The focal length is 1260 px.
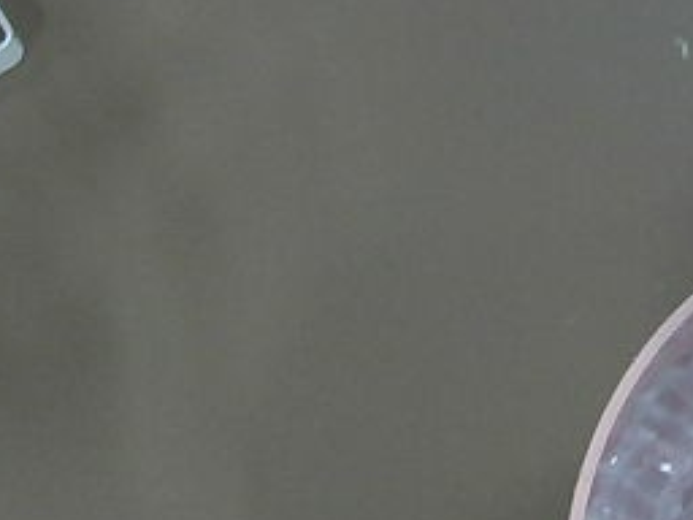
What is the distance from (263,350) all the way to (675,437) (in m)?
0.14

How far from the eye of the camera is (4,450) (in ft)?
1.33

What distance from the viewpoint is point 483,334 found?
1.344 feet

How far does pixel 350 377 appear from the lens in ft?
1.34

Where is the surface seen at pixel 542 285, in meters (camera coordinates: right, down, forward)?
(0.065, 0.009, 0.413)

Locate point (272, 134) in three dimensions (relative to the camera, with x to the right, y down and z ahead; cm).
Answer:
(-2.5, -4.2, 42.9)

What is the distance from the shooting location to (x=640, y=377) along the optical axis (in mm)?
317

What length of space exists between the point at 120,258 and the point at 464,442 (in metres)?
0.13

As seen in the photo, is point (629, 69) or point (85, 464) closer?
point (85, 464)

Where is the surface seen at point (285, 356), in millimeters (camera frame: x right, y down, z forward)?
(-19, 31, 410)

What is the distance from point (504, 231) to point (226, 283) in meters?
0.09

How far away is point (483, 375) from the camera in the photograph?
16.00 inches

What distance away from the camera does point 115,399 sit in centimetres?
40.8

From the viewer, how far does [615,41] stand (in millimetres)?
434

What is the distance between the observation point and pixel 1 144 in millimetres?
430

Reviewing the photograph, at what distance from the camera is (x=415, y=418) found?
403 mm

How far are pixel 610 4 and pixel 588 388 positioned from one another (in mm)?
137

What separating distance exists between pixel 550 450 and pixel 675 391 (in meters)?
0.07

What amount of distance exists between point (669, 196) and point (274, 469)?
6.29 inches
